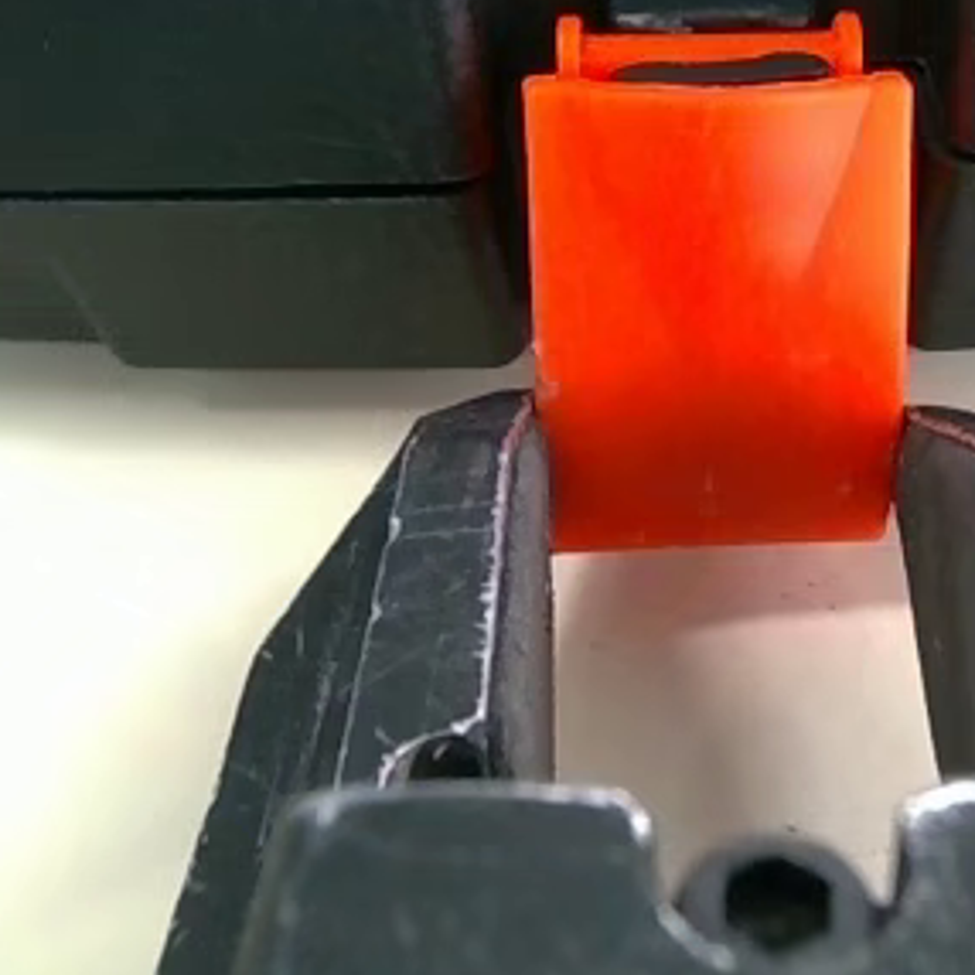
Operator: Edge to edge, how wide is the orange latch? In inches, please. Reply in plain English.
Robot: Around 1.1 inches across.
Operator: Give me the range from the camera to the orange latch. In inches, please. Reply in plain English.
Robot: Depth: 3.7 inches.
Operator: I need the length of the orange latch. In inches, please. Reply in plain English.
Robot: Looks like 1.5 inches.
